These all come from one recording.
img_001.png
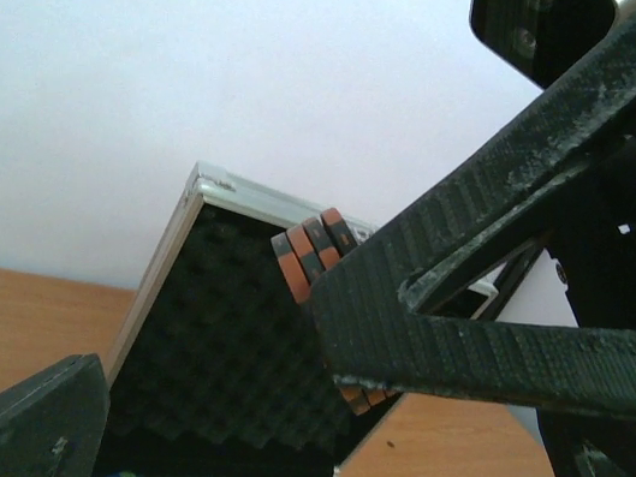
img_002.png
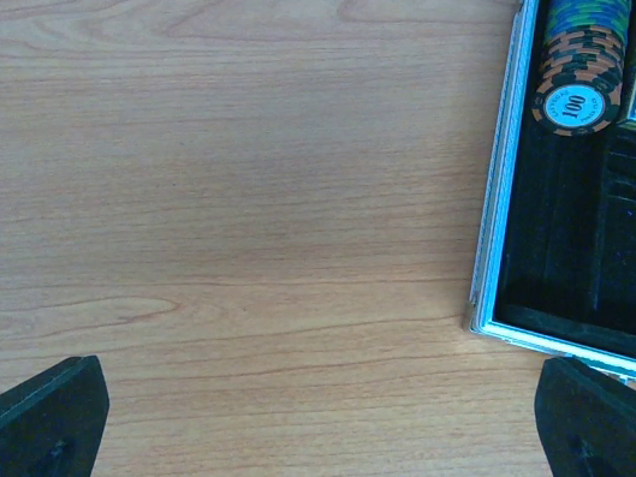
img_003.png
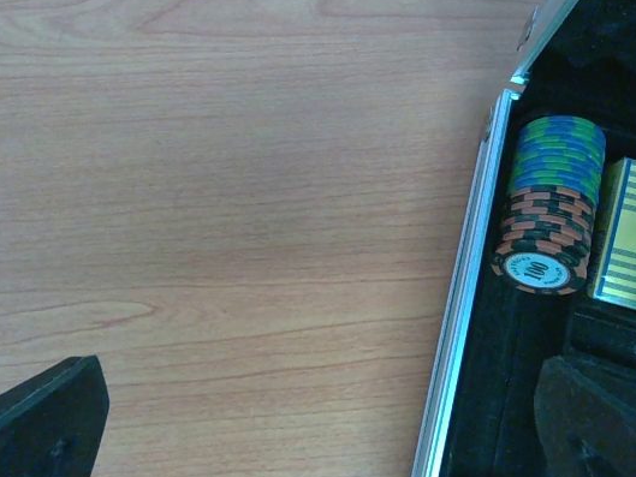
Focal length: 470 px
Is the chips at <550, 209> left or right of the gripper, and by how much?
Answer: Right 9.8 centimetres.
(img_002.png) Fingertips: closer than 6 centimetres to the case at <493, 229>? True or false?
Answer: False.
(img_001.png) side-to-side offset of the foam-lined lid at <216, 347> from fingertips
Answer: Left 6.5 centimetres.
